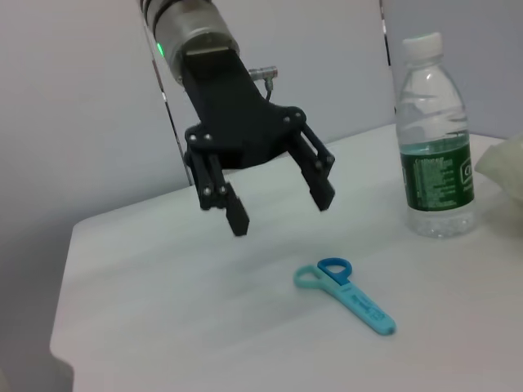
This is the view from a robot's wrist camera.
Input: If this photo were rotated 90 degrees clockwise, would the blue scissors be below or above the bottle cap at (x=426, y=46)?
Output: Above
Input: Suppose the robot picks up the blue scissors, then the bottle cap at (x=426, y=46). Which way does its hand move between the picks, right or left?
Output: Right
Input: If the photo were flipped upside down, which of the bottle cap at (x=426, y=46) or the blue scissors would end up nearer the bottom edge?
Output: The bottle cap
